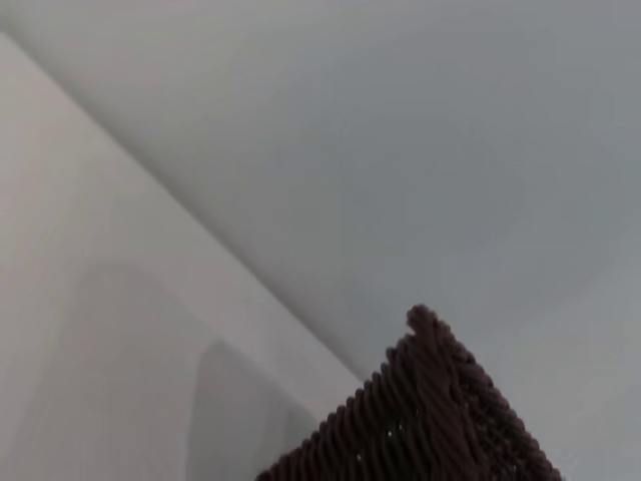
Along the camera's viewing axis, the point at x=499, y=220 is 40.7 cm out.
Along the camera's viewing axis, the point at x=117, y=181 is 33.4 cm out.
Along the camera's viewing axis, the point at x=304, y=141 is 36.4 cm out.
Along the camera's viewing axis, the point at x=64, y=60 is 32.5 cm out.
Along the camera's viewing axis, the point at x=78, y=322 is 25.4 cm out.
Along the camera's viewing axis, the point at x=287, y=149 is 36.7 cm out.
